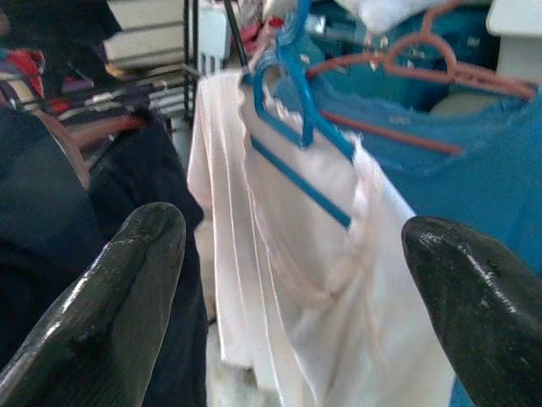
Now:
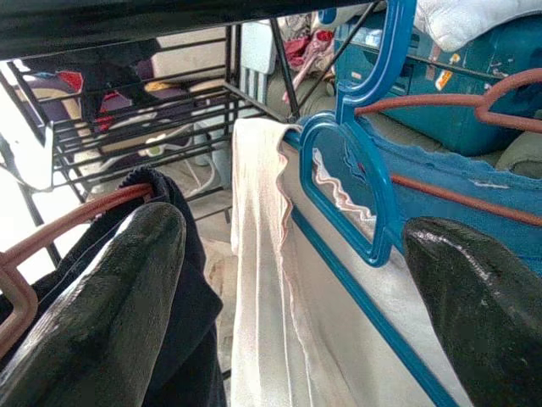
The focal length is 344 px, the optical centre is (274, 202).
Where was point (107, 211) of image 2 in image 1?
[112, 130]
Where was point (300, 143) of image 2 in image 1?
[253, 81]
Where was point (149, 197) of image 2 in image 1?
[142, 122]
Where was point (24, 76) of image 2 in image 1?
out of view
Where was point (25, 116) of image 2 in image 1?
out of view
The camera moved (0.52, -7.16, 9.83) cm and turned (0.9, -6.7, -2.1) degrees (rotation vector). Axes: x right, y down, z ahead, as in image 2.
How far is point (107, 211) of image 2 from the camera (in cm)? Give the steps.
Match in image 1: (112, 130)
Lens distortion: small
Without the rotation = (112, 130) rotated by (-0.9, 6.7, 2.1) degrees = (162, 134)
Shift in y = 134 - 211 = -77 px
Pixels from centre = 134 - 202 = -68 px
Depth = (focal length × move down - pixels from centre × move ahead) / shift = (344 × (-7.16) - (-68) × 9.83) / (-77) = (-2463.04 - (-668.44)) / (-77) = -1794.6 / (-77) = 23.3 cm
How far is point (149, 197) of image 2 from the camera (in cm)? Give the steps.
Match in image 1: (142, 122)
Lens distortion: small
Without the rotation = (142, 122) rotated by (-0.9, 6.7, 2.1) degrees = (189, 127)
Shift in y = 127 - 197 = -70 px
Pixels from centre = 127 - 202 = -75 px
Depth = (focal length × move down - pixels from centre × move ahead) / shift = (344 × (-7.16) - (-75) × 9.83) / (-70) = (-2463.04 - (-737.25)) / (-70) = -1725.79 / (-70) = 24.7 cm
